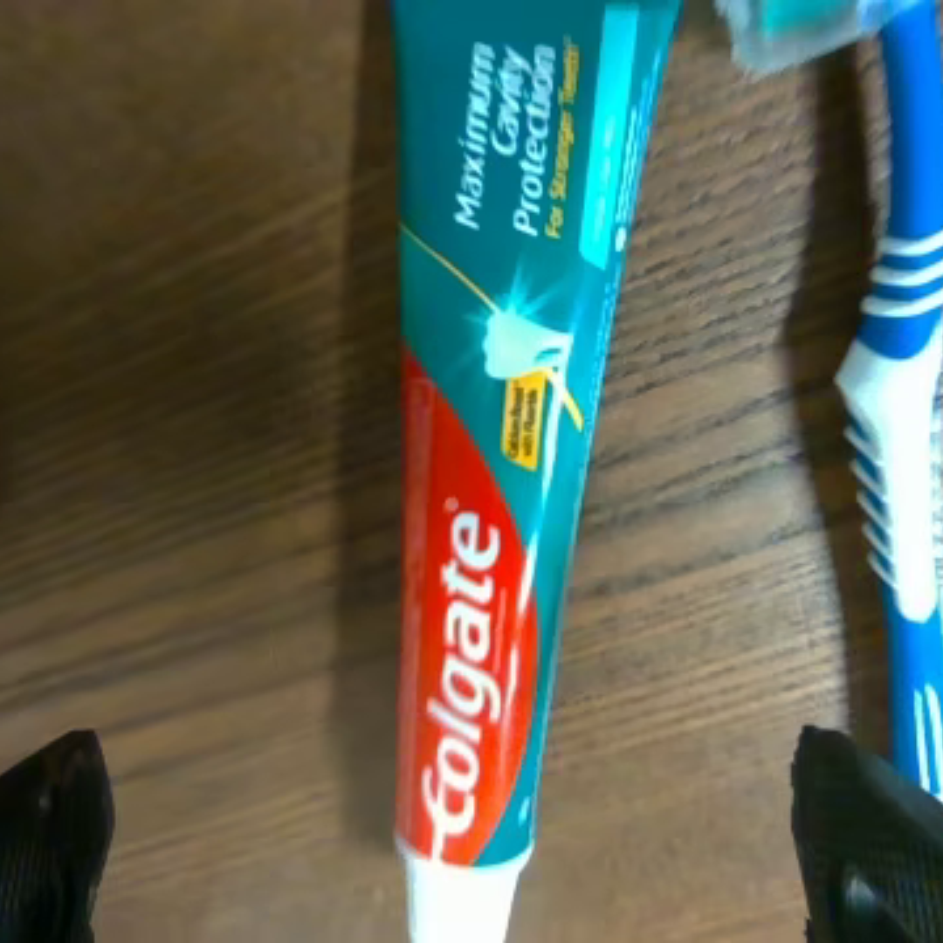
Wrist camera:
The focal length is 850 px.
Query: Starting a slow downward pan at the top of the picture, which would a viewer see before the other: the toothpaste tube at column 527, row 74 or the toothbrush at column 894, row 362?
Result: The toothpaste tube.
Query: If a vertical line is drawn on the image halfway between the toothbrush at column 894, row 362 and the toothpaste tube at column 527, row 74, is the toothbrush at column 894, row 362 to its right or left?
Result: Right.
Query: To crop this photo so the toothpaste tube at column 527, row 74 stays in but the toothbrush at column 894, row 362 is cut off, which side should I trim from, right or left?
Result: Right.
